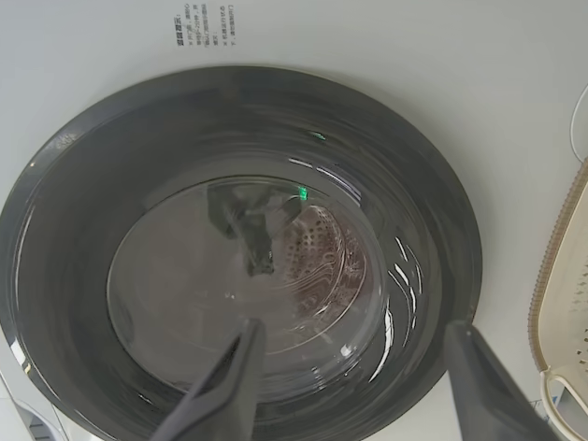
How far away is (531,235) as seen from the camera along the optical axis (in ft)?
1.595

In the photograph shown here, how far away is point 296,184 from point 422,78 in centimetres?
14.8

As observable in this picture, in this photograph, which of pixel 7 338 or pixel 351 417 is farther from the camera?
pixel 351 417

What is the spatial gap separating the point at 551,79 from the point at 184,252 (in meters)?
0.396

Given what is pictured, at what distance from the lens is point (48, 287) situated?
1.423ft

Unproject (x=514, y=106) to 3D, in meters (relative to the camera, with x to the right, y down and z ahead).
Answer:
(0.208, -0.108, 0.426)

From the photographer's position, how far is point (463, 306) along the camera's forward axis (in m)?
0.479

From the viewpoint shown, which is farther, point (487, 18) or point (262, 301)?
point (262, 301)

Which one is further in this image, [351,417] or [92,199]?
[351,417]

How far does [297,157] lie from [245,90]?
0.256 feet

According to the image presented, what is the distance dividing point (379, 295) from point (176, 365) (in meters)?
0.245

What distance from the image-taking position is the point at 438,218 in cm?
42.9

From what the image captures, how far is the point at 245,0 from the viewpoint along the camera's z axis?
37.3 cm

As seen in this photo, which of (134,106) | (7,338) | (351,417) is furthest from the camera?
(351,417)

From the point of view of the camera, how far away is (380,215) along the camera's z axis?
0.444 metres

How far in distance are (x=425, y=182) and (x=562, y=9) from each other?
19.1cm

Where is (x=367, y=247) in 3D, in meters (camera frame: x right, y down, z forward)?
(0.080, 0.030, 0.490)

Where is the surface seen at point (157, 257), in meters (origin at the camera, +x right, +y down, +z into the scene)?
(-0.137, 0.039, 0.483)

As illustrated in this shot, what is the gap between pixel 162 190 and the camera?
0.428 m

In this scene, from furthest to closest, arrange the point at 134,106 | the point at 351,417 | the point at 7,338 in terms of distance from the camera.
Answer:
1. the point at 351,417
2. the point at 7,338
3. the point at 134,106

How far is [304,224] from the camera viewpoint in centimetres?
49.8

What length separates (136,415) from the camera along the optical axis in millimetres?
509

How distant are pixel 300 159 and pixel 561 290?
32.7 centimetres
